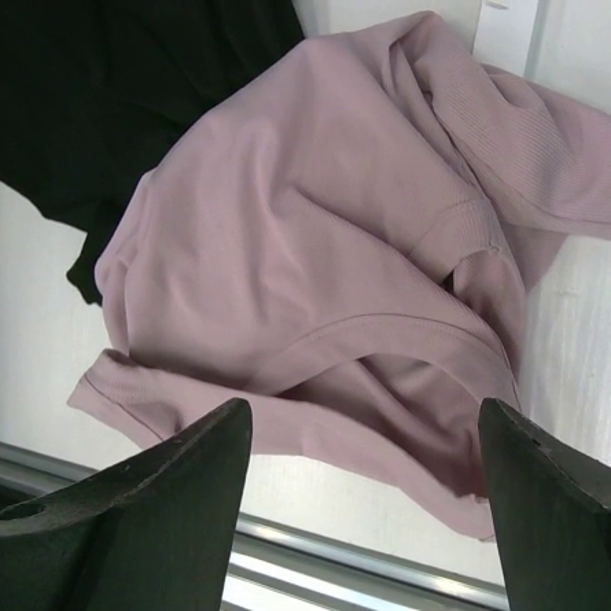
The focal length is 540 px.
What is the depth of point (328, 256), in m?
0.300
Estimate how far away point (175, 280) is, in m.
0.313
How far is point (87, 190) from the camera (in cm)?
36.8
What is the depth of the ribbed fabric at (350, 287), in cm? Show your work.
True size ~ 24.8 cm
Endpoints: (268, 452), (467, 53)
Size in pixels = sqrt((467 - 268)**2 + (452 - 53)**2) = 446 px
Depth = focal length * true size / size in pixels = 540 * 24.8 / 446 = 30.0 cm
